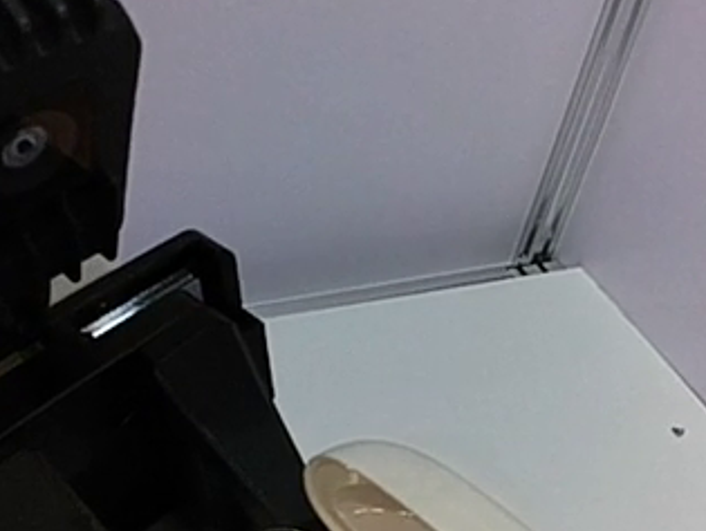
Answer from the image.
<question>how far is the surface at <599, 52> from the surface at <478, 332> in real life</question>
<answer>Roughly 12.1 in</answer>
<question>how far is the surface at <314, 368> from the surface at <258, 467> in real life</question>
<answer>Roughly 20.5 in</answer>
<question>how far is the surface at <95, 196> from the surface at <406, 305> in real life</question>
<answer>Roughly 24.7 in</answer>
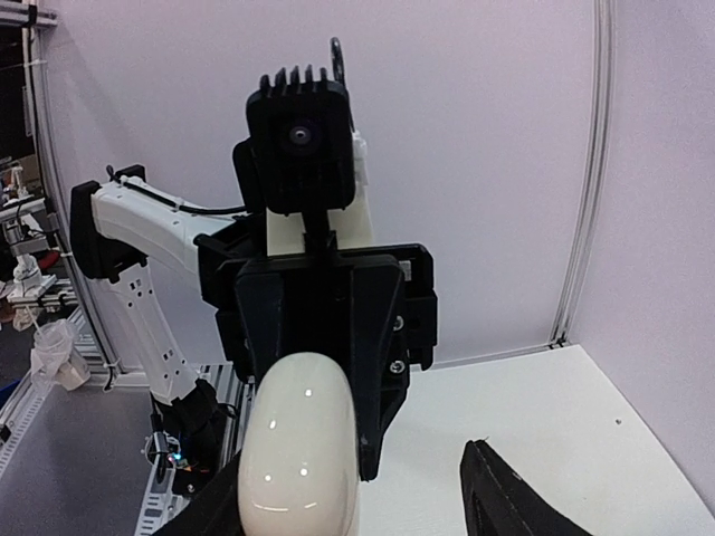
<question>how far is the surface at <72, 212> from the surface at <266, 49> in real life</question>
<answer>Roughly 14.3 in</answer>
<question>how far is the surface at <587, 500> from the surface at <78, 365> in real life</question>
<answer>Roughly 38.3 in</answer>
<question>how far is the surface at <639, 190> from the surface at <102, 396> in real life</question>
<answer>Roughly 43.9 in</answer>
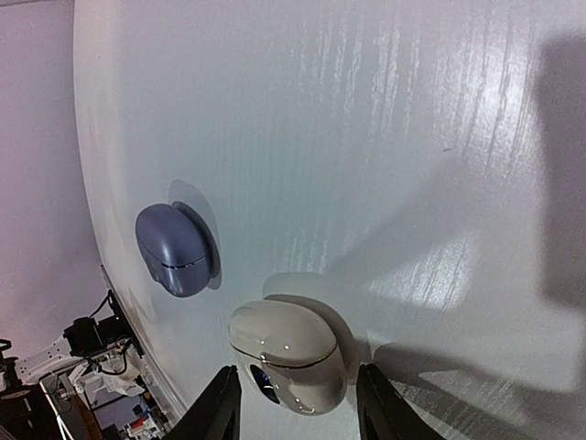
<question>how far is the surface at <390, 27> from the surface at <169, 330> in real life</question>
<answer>Roughly 12.8 in</answer>
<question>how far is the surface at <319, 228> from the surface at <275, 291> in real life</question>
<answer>Roughly 1.6 in</answer>
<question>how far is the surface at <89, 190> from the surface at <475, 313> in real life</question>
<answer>Roughly 27.0 in</answer>
